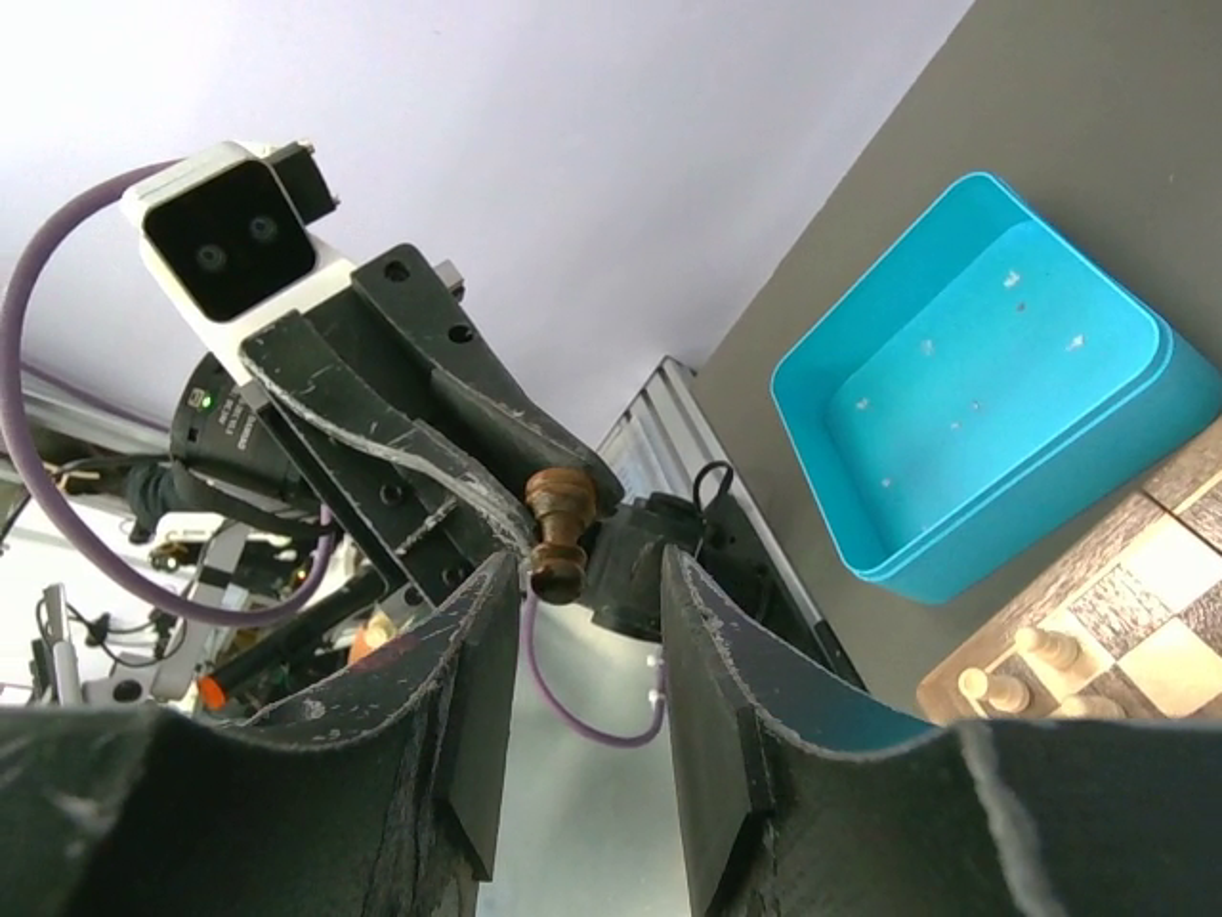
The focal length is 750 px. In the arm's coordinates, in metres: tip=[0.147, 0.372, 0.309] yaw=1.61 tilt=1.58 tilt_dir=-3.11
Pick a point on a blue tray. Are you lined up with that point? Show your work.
Blue tray: pixel (986, 383)
Spot straight below the gripper: (592, 566)
Error right in the image ≈ -0.003 m
Error up in the image ≈ 0.238 m
Image right, in the arm's axes = (cos(yaw), sin(yaw)) = (cos(1.61), sin(1.61)) = (-0.039, 0.999)
Image up, in the arm's axes = (-sin(yaw), cos(yaw)) = (-0.999, -0.039)
Move = error right · image right + error up · image up = -0.003 · (-0.039, 0.999) + 0.238 · (-0.999, -0.039) = (-0.238, -0.012) m
Target = tip + move = (0.147, 0.372) + (-0.238, -0.012) = (-0.091, 0.360) m
Length of the move = √((-0.238)² + (-0.012)²) = 0.238 m
Lined up (within 0.02 m)? 0.238 ≥ 0.02, so no
